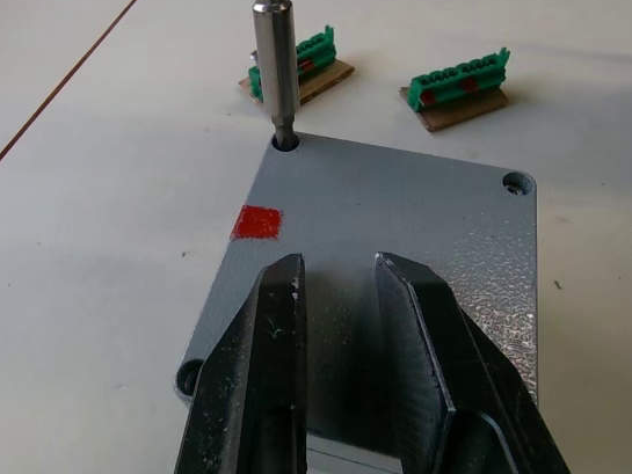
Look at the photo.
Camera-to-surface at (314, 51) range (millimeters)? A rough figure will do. 214 millimeters
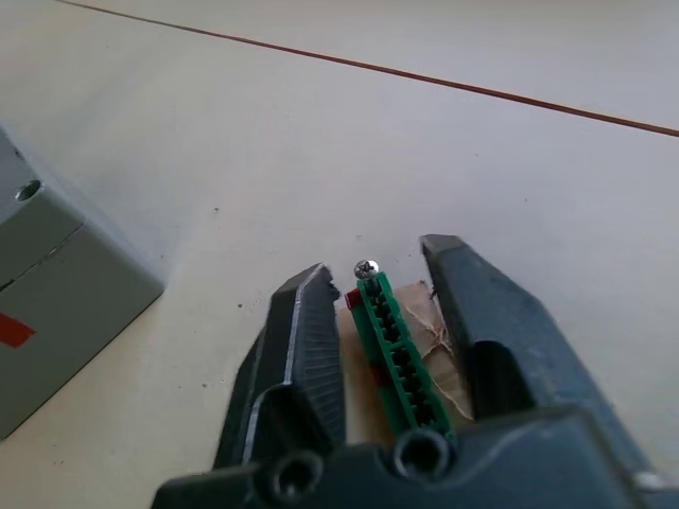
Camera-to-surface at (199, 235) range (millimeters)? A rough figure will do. 153 millimeters
